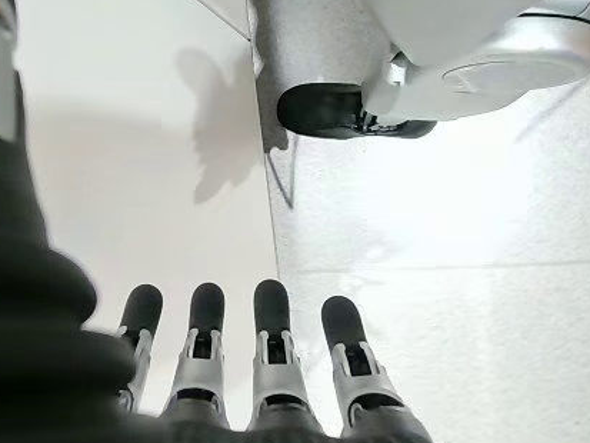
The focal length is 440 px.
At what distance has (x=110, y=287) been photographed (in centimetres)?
18.7

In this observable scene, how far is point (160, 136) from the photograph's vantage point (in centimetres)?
24.3

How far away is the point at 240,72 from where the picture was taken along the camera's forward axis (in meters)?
0.426

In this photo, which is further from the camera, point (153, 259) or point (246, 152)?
point (246, 152)

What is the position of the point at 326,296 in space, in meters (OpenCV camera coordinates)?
(0.039, 0.099, 0.609)

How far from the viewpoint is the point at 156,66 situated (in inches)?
9.54

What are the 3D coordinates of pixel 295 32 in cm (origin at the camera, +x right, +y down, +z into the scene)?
(-0.2, -21.8, 52.1)

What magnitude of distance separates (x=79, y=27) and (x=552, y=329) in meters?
0.610

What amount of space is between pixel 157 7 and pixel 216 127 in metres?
0.108

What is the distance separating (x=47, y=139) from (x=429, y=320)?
0.544 m

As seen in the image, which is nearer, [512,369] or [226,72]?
[226,72]

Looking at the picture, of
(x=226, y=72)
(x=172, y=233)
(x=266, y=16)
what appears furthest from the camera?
(x=266, y=16)

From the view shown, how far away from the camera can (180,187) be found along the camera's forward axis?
26.8 cm

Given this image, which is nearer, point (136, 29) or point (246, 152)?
point (136, 29)

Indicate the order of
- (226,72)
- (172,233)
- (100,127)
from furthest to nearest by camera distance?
(226,72) → (172,233) → (100,127)

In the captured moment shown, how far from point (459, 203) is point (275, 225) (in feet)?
0.722

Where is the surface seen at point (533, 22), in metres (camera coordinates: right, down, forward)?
(0.111, -0.096, 0.239)

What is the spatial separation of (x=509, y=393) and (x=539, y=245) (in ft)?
0.619

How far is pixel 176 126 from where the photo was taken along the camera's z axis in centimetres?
26.7

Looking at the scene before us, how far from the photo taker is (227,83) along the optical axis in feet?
1.245

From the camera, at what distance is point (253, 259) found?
0.430 meters

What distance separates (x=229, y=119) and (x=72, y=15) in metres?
0.213

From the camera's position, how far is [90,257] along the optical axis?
17.2 cm
